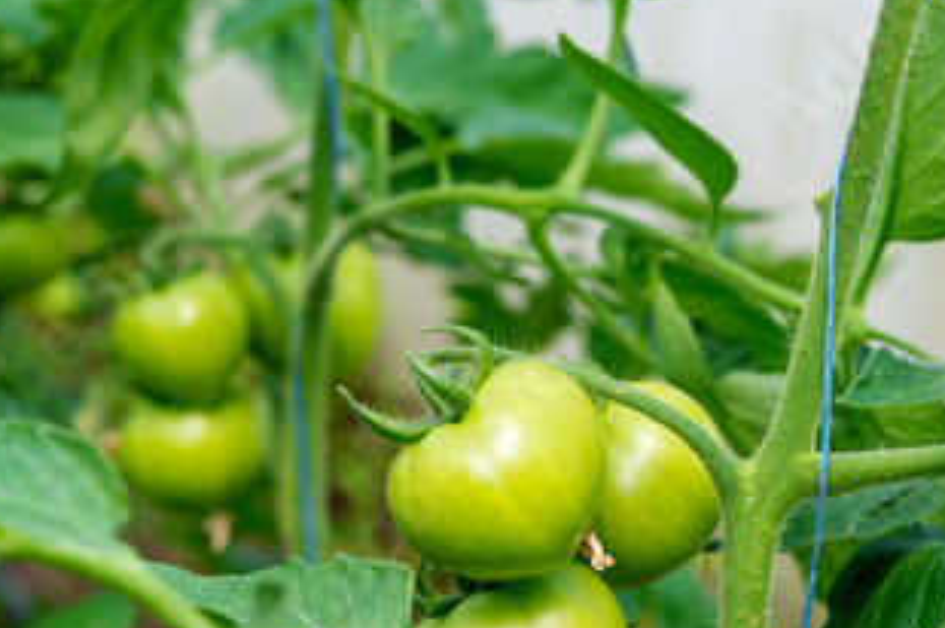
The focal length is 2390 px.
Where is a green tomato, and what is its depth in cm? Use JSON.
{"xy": [504, 477], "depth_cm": 64.4}
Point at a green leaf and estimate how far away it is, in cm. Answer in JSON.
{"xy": [885, 626], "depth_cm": 69.4}
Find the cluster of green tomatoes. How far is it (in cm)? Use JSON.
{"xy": [534, 562], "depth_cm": 65.8}
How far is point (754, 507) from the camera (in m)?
0.655
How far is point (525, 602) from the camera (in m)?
0.675
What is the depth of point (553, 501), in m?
0.648
